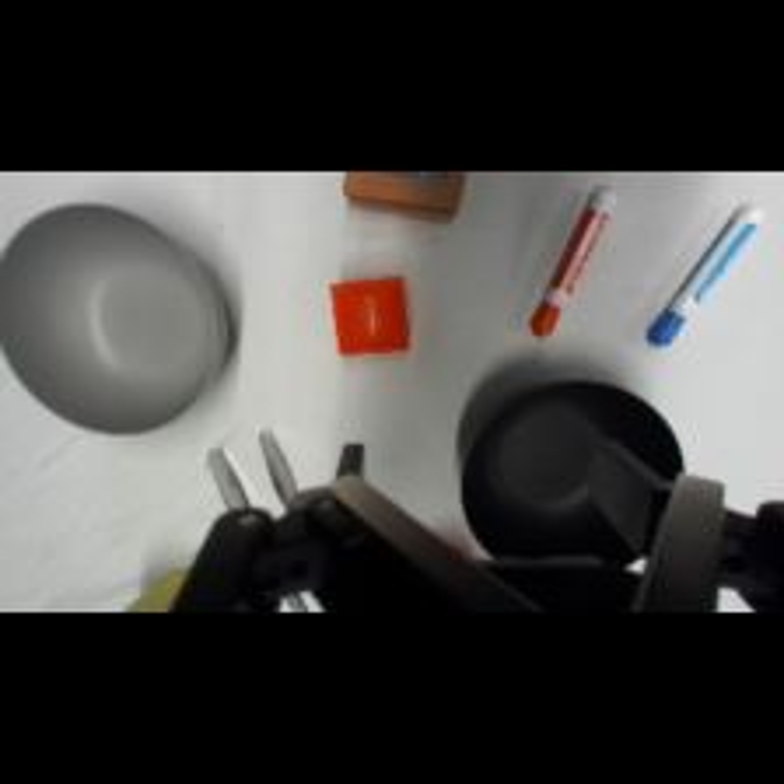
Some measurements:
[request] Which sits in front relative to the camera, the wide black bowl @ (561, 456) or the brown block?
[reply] The brown block.
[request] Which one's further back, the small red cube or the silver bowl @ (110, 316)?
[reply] The silver bowl.
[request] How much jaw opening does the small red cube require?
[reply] 59 mm.
